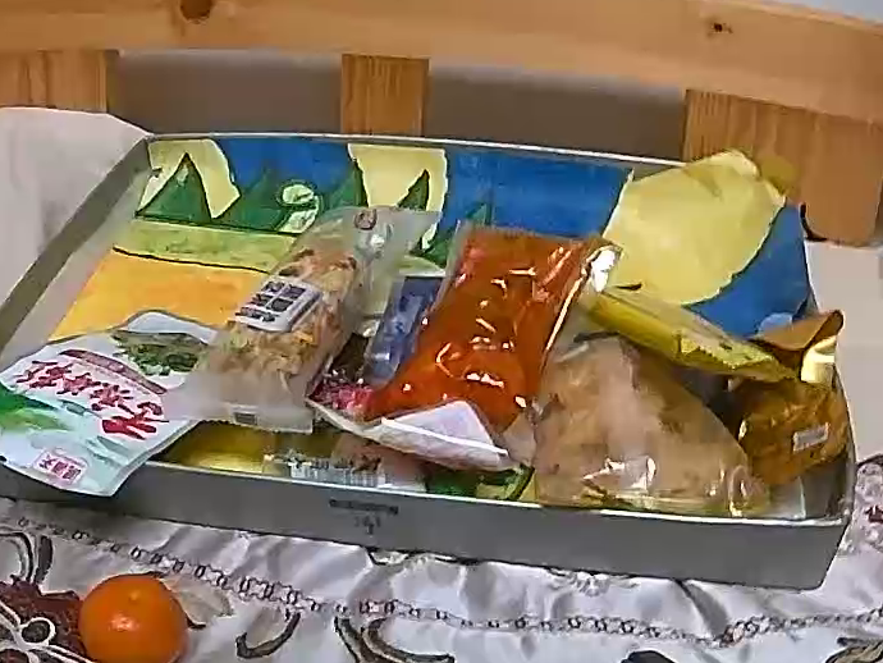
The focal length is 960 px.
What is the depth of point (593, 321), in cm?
35.6
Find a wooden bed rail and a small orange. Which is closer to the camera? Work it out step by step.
Wooden bed rail: pixel (420, 9), depth ≈ 46.8 cm
Small orange: pixel (136, 626), depth ≈ 28.5 cm
Comparison: 28.5 < 46.8
Closer: small orange
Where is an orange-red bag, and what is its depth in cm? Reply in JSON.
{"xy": [479, 342], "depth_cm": 34.4}
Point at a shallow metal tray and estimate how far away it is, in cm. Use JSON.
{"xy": [495, 526], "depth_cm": 31.5}
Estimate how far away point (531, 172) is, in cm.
48.1
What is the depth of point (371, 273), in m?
0.404
